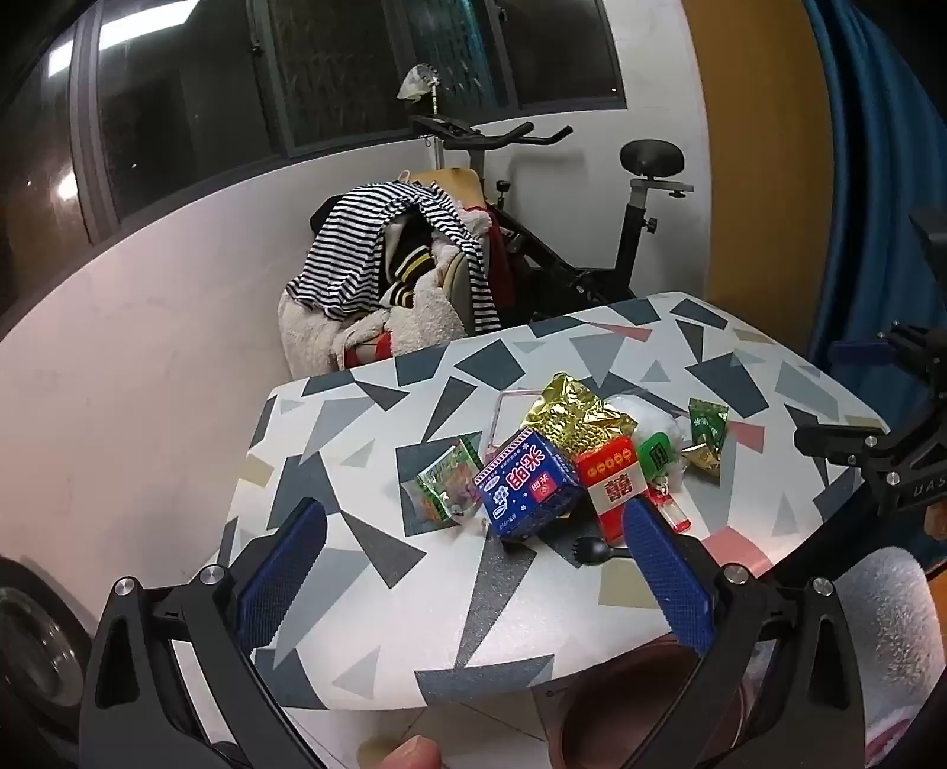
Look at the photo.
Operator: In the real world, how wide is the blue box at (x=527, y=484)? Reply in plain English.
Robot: Side to side, the width of the blue box at (x=527, y=484) is about 89 mm.
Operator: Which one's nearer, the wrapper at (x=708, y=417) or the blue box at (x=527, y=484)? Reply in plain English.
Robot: Comparing the wrapper at (x=708, y=417) with the blue box at (x=527, y=484), the nearer to the camera is the blue box.
